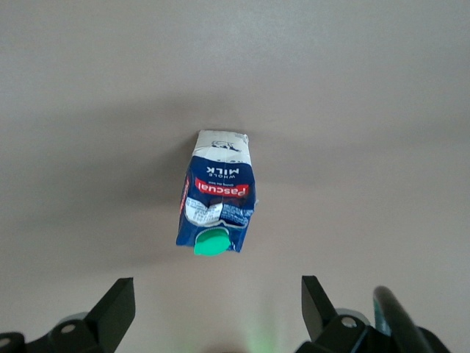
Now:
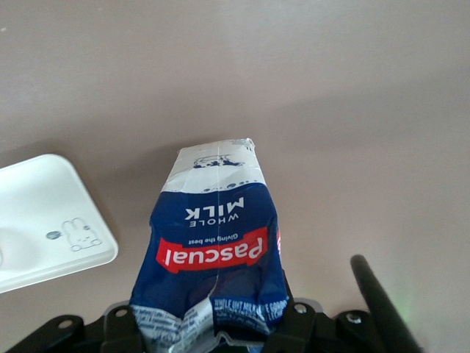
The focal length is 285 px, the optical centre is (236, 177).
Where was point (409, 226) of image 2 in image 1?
[276, 277]
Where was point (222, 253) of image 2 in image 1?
moved
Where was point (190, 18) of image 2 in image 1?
[55, 52]
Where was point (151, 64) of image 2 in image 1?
[11, 89]
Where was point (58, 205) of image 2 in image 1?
out of view
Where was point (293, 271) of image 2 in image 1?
[161, 310]
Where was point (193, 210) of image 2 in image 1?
moved
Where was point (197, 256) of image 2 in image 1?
moved
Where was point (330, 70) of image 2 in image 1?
[198, 123]
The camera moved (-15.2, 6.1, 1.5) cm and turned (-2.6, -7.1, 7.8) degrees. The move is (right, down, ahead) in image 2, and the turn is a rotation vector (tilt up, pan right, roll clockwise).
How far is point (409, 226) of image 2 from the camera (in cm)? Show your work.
Match in image 1: (276, 277)
Lens distortion: small
Without the rotation = (276, 277) rotated by (2.6, 7.1, -7.8) degrees = (325, 256)
Disparity in x = 325 - 409 = -84 px
Pixels from centre = 325 - 236 = 89 px
Depth = (focal length × move right - pixels from centre × move ahead) / disparity = (285 × (-15.2) - 89 × 1.5) / (-84) = (-4332 - 133.5) / (-84) = -4465.5 / (-84) = 53.2 cm
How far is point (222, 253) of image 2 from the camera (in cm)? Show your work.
Match in image 1: it moved, so can't triangulate
Depth by eye ≈ 13.4 cm
